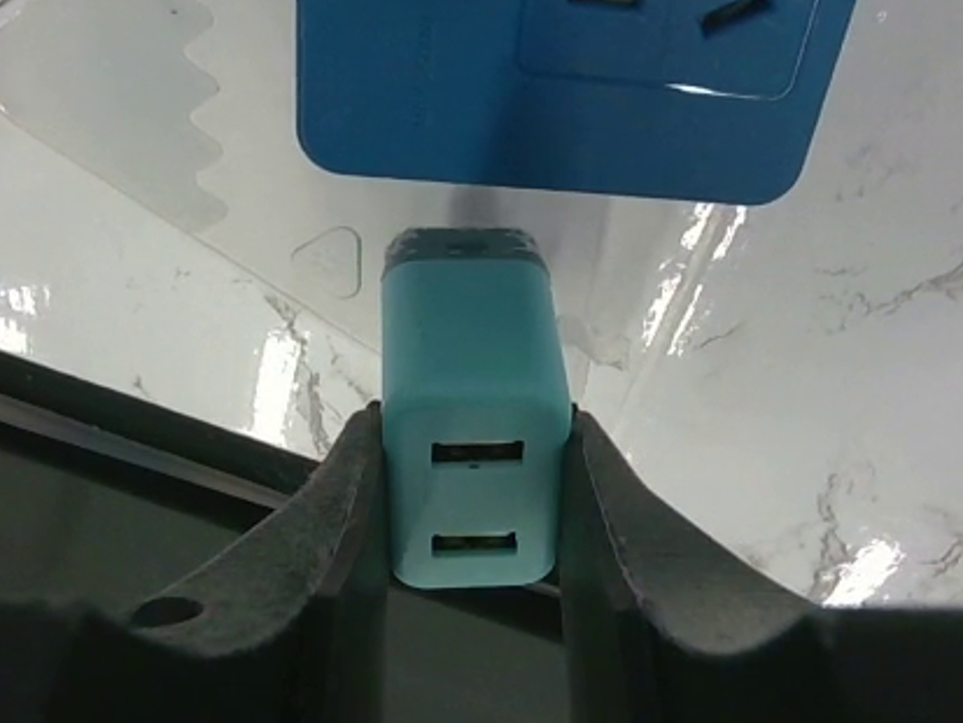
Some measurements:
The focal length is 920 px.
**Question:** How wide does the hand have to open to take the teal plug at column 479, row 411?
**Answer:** The teal plug at column 479, row 411: about 2.5 cm.

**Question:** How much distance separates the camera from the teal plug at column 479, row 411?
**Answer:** 12.2 cm, roughly.

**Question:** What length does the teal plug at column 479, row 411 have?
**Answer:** Maybe 5.7 cm.

